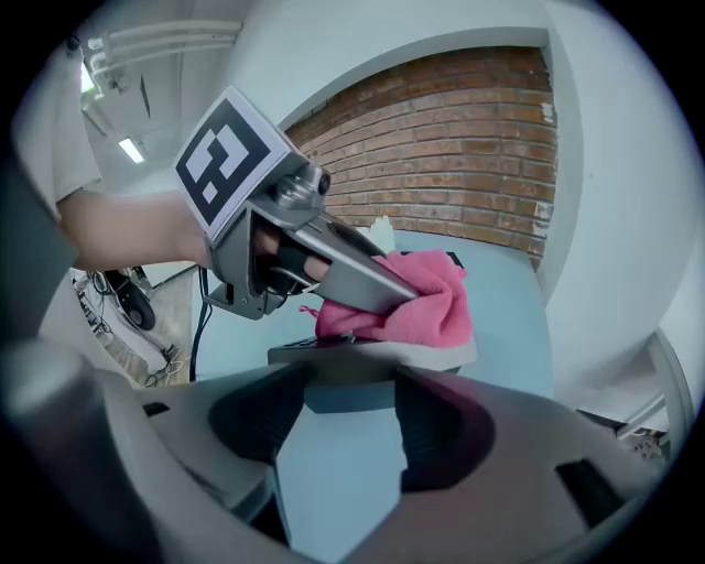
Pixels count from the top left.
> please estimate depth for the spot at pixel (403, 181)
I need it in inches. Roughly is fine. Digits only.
23
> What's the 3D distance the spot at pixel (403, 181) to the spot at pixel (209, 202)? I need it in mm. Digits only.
675
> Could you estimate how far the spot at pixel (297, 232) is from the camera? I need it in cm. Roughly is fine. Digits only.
10
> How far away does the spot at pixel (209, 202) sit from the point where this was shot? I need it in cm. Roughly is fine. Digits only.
8
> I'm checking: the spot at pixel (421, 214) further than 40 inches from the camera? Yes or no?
No
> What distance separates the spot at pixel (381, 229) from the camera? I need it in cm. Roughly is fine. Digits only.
45
